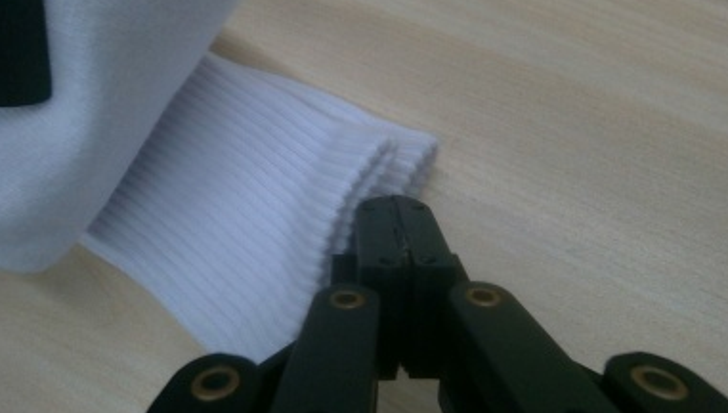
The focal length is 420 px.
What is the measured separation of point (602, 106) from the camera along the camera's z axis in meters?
0.119

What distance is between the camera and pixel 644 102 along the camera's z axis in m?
0.118

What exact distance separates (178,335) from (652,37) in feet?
0.537

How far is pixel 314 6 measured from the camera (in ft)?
0.461

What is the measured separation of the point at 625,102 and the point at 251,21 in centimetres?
12.1

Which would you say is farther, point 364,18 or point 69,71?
point 364,18

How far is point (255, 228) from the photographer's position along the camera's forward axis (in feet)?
0.321

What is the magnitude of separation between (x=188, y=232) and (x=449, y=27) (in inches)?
3.91

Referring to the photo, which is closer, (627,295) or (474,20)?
(627,295)

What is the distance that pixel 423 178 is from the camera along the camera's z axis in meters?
0.119

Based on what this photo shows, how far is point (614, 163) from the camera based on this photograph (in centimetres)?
11.5

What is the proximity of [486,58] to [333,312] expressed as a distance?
9.7 centimetres

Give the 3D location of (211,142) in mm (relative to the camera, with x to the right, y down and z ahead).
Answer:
(-40, -17, 107)

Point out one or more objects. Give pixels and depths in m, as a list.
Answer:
- sock (234, 251): 0.097 m

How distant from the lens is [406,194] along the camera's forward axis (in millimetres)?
98

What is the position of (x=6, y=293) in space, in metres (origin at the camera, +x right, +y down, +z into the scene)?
(-0.118, 0.029, 0.133)

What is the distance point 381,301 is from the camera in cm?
7.4

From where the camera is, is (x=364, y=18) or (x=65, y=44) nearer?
(x=65, y=44)
